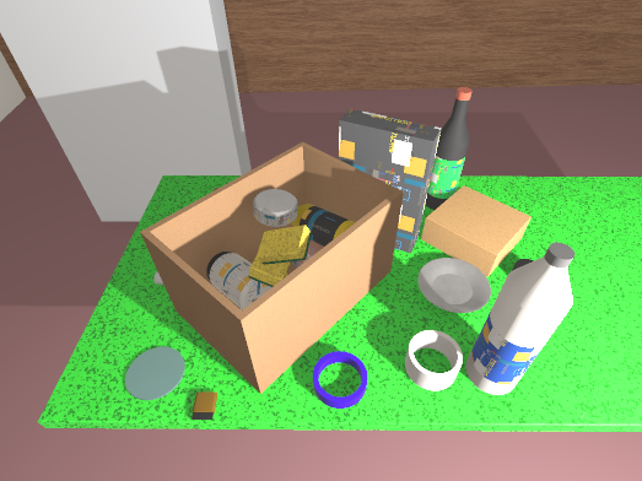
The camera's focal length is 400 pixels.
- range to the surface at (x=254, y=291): 29 inches
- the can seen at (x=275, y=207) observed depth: 30 inches
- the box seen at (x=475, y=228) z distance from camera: 35 inches
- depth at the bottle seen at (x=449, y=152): 36 inches
